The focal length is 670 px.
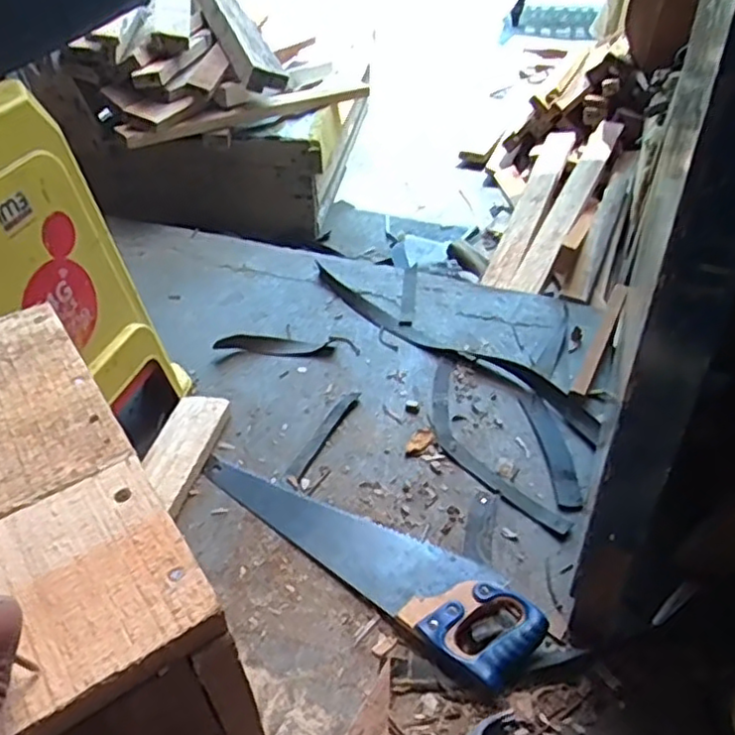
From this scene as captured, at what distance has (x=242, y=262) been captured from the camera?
1.28m

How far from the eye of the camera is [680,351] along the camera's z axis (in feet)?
1.58

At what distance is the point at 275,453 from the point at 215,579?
19.7 centimetres

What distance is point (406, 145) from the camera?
200.8 centimetres

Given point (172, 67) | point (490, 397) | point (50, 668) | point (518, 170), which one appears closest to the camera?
point (50, 668)

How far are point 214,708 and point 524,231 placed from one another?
3.940ft

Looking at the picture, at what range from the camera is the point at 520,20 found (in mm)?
2562

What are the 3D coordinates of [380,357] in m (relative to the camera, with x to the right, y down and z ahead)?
(0.021, -0.016, 1.074)

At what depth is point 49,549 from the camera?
0.28m

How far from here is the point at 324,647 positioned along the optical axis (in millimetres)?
735

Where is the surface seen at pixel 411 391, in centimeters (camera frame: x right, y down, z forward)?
(6.6, 3.6, 101.1)

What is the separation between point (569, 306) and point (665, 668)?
1.973ft

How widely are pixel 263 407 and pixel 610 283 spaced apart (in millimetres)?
701

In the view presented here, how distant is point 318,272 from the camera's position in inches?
48.22

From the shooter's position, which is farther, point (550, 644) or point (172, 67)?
point (172, 67)

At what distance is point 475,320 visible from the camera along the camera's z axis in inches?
44.70

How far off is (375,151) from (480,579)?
1601mm

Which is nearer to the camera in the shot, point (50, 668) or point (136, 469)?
point (50, 668)

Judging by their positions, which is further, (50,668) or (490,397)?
(490,397)

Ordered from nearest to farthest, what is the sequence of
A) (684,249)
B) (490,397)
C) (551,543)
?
(684,249)
(551,543)
(490,397)

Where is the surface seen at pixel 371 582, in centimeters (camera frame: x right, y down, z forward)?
(0.5, 24.7, 77.6)

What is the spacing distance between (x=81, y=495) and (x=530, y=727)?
0.56 meters

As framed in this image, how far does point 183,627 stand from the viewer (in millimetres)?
261
